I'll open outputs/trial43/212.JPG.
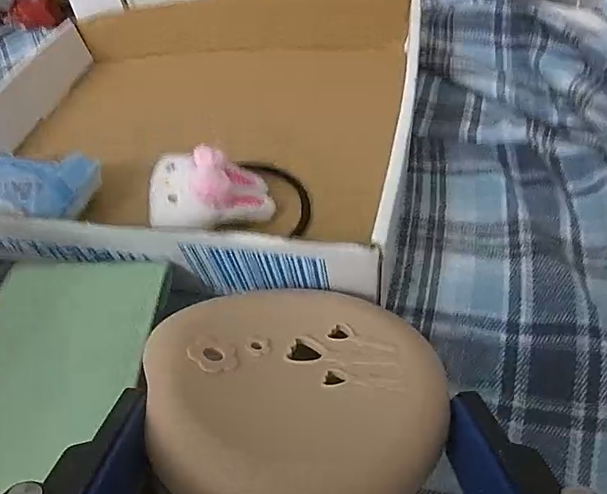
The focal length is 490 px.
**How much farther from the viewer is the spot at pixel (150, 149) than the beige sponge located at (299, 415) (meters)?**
around 0.138 metres

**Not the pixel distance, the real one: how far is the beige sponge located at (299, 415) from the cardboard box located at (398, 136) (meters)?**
around 0.099 metres

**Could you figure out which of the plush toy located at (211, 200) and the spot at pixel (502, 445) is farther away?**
the plush toy located at (211, 200)

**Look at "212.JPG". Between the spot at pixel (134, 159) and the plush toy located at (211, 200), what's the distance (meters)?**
around 0.087 metres

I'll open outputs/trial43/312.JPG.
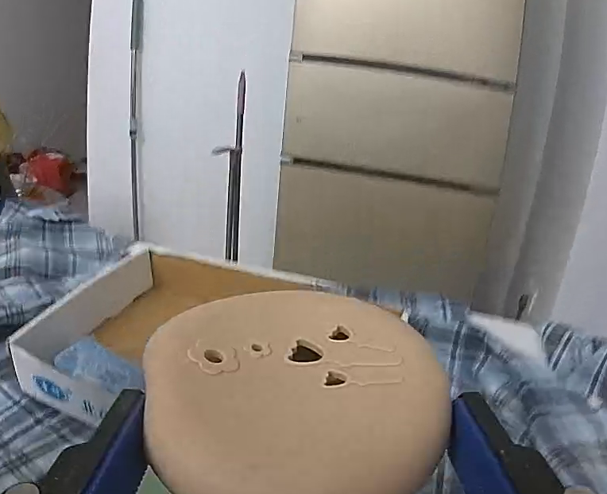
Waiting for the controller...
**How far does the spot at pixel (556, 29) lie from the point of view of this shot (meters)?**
around 1.346 metres

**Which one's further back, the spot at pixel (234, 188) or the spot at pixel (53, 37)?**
the spot at pixel (53, 37)

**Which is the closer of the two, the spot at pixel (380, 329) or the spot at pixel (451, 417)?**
the spot at pixel (451, 417)

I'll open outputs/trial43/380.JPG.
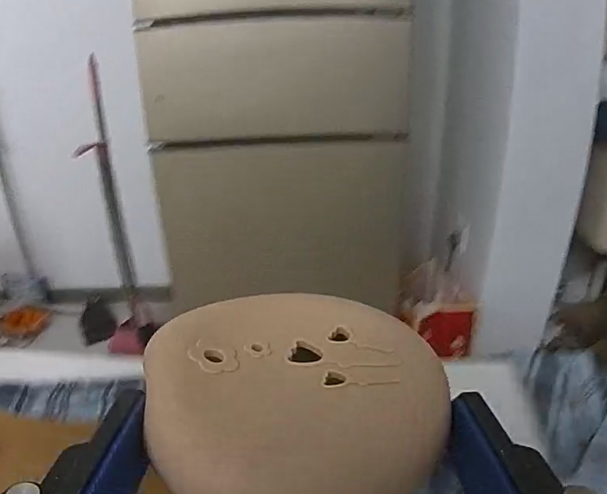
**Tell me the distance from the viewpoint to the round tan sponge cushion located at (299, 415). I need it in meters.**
around 0.105 metres

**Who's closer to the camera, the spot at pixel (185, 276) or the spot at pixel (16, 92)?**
the spot at pixel (185, 276)

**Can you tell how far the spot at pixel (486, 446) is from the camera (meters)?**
around 0.088 metres

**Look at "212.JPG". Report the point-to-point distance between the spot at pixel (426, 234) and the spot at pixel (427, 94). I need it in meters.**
around 0.097 metres

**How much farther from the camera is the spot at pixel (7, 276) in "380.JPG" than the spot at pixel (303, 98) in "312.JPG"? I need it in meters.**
0.537 metres

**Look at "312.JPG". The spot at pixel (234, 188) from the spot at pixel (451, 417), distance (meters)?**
around 1.333 metres

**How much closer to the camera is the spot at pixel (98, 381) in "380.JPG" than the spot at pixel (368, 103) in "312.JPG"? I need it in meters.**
0.748 metres

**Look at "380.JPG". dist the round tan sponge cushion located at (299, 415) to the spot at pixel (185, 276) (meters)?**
around 1.010 metres

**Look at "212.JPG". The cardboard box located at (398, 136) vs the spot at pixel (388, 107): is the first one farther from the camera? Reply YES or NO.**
NO

